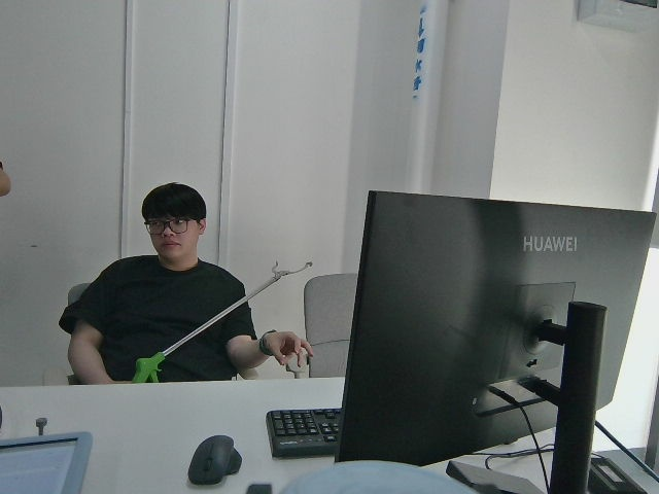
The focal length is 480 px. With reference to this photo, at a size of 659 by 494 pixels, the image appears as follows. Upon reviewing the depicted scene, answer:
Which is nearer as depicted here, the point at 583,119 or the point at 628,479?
the point at 628,479

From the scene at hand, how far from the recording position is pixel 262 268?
2306mm

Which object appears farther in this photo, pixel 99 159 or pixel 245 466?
pixel 99 159

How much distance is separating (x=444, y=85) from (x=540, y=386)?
66.01 inches

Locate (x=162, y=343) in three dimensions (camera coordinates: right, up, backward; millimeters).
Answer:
(-491, -285, -1388)

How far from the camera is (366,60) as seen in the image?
2289 millimetres

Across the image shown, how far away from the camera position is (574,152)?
1.84 metres

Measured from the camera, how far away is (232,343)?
1470mm

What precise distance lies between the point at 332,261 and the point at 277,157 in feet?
1.89

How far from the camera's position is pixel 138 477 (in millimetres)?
702

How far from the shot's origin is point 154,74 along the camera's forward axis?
207.1 cm

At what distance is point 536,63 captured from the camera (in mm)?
1748

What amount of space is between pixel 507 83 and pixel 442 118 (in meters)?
0.36

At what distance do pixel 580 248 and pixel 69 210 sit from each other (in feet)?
6.75

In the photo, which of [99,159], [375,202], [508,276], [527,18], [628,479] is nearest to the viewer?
[375,202]

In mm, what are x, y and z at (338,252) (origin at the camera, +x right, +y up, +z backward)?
(38, -36, -2387)

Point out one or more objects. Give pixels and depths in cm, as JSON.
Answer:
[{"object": "monitor", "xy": [485, 329], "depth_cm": 55.6}, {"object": "seated person", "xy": [169, 288], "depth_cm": 146.7}]

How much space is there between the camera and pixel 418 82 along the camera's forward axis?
200.8cm
